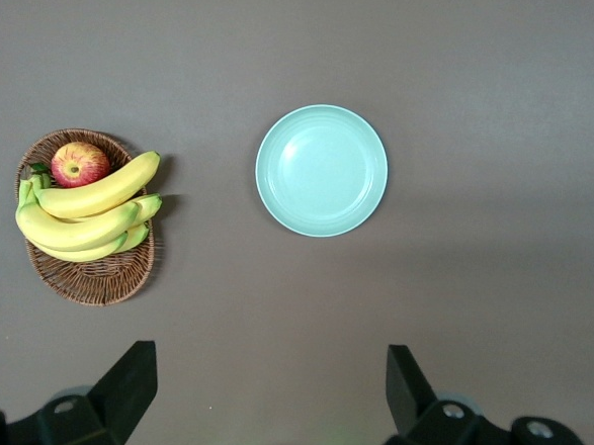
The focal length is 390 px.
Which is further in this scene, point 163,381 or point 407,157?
point 163,381

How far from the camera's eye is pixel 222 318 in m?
0.664

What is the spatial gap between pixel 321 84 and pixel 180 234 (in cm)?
32.6

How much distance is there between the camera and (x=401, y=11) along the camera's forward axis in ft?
1.882

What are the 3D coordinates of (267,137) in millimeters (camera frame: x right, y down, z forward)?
(-44, -128, 587)

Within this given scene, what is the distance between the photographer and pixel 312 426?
2.284 ft

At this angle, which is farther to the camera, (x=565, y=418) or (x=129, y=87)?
(x=565, y=418)

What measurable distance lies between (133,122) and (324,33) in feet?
1.066

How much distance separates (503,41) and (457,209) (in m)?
0.258

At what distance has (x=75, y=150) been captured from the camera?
55.4 centimetres

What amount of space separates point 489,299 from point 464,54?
0.392 m

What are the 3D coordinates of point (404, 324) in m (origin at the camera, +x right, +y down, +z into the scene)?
(0.180, 0.170, 0.657)

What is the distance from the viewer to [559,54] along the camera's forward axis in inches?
22.76

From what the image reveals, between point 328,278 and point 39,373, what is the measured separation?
54.0 centimetres

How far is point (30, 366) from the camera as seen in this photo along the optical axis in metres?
0.690

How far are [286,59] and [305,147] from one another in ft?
0.442

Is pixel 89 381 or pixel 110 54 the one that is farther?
pixel 89 381

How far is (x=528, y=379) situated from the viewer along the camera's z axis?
669 mm

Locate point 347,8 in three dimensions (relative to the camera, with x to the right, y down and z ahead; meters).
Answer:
(0.075, -0.317, 0.575)

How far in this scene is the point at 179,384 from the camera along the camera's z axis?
0.689m

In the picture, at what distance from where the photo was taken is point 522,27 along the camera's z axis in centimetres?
57.3
